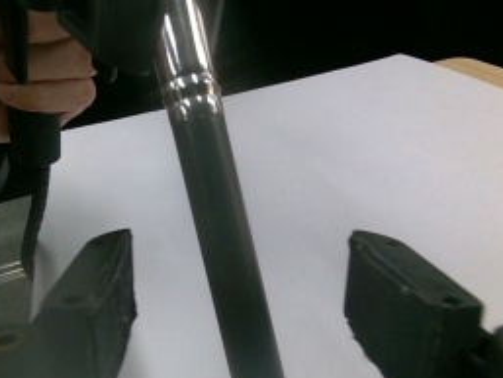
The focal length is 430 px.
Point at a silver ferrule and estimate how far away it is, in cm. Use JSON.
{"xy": [190, 89], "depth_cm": 9.0}
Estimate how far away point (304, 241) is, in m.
0.307
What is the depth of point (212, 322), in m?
0.261
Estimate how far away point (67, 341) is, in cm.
6.9
